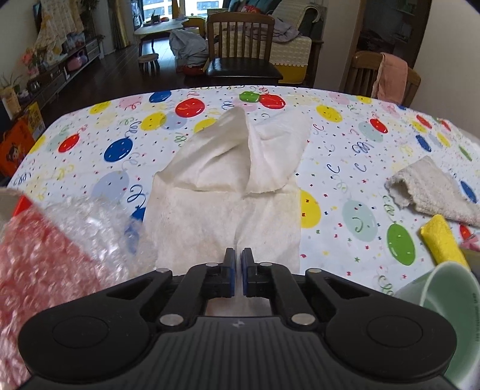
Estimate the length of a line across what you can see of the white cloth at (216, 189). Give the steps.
Physical size ≈ 13.8 cm
Opposite edges: (152, 184), (299, 197)
Apparent size = √((299 - 152)² + (197 - 184)²) = 148 px
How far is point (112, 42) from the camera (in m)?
2.906
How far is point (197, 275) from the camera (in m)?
0.088
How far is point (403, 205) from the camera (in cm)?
20.8
